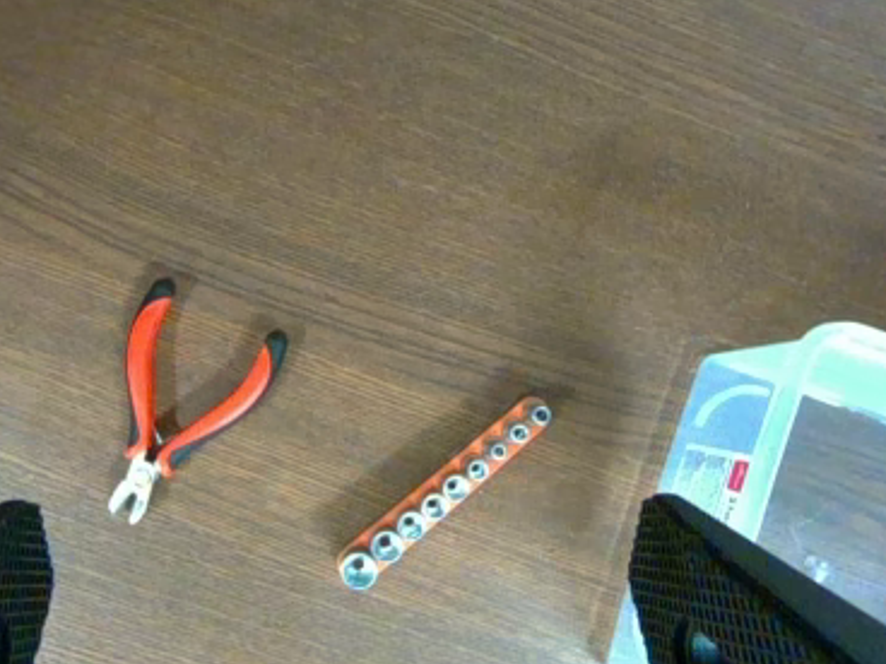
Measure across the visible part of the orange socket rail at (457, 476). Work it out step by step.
Real span ≈ 12.3 cm
Edge pixels: (342, 580), (541, 402)
Span in pixels = √((541 − 342)² + (580 − 402)²) = 267 px
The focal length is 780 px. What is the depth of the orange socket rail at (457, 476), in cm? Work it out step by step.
Distance = focal length × real span / span in pixels = 780 × 12.3 / 267 = 35.9 cm
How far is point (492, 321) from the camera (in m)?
0.379
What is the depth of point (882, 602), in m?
0.369
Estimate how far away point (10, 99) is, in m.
0.383
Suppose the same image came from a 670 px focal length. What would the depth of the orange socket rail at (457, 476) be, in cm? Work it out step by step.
Distance = focal length × real span / span in pixels = 670 × 12.3 / 267 = 30.9 cm
